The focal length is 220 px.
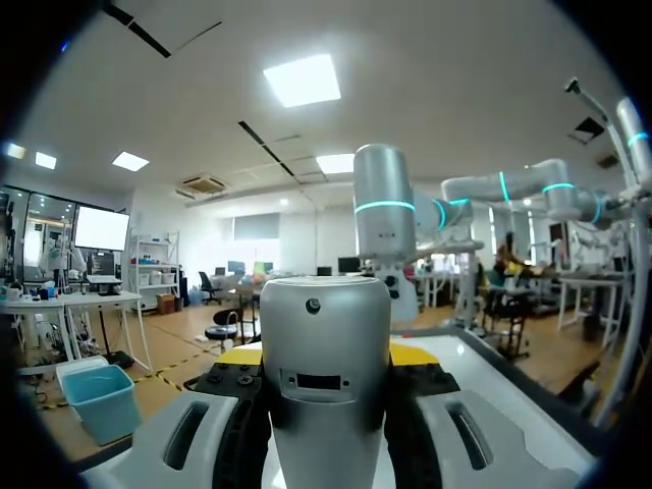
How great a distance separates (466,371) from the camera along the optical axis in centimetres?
37.1

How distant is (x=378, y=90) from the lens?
1.621 metres

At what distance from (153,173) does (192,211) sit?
193.7 cm

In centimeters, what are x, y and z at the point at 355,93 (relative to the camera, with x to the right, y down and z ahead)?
(23.5, -156.1, 169.4)

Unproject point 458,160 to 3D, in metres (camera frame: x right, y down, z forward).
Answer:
(2.067, -1.482, 2.821)

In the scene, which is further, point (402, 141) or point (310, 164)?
point (310, 164)

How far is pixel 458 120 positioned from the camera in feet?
6.152

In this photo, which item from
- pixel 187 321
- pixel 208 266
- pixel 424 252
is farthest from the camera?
pixel 208 266

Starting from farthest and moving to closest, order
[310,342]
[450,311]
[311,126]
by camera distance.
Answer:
1. [450,311]
2. [311,126]
3. [310,342]

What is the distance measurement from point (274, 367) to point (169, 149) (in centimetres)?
341.1

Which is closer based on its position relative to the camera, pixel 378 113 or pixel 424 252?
pixel 424 252

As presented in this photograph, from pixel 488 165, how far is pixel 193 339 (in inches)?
208.48

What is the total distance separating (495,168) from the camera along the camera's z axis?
282.6 centimetres

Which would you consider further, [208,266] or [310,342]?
[208,266]

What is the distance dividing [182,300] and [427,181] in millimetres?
5486

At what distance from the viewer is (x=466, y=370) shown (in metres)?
0.376

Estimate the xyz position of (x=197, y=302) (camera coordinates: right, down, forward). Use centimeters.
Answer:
(-323.6, 121.1, 440.5)

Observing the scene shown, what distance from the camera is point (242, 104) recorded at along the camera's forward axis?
5.615 feet

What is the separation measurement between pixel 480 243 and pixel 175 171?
4.462 m

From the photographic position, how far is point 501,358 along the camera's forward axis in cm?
37.9

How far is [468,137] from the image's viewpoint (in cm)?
215.9

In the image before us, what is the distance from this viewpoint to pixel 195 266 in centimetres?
458.4

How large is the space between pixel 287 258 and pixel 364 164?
4.796 m
